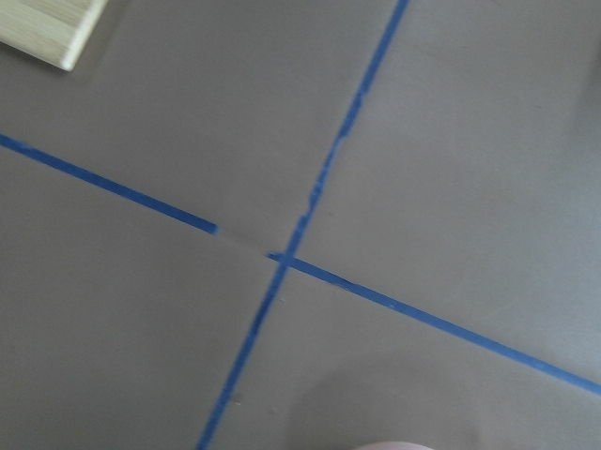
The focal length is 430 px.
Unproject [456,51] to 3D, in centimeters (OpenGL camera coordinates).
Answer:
(15.7, 17.5, -43.8)

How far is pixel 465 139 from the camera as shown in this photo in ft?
1.43

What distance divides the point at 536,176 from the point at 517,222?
51 millimetres

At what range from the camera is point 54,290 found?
15.46 inches

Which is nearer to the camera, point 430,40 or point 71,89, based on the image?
point 71,89

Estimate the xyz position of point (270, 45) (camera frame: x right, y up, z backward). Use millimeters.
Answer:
(-30, 172, -419)

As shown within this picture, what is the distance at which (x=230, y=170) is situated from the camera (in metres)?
0.41

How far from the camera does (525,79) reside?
0.45m

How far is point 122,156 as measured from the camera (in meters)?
0.40

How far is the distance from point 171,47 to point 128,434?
0.36 metres

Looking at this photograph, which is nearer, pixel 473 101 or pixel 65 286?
pixel 65 286

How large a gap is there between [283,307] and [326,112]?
192 mm

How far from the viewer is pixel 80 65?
0.40 meters

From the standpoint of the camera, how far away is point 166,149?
406mm

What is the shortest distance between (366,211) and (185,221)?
0.568 ft

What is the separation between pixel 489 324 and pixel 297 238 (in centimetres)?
21.1

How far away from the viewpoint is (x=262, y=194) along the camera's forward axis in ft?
1.36

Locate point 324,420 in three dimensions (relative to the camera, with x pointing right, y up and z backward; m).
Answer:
(0.022, -0.188, -0.413)

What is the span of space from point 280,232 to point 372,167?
0.361ft

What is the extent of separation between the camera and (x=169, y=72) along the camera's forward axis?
40.8 centimetres
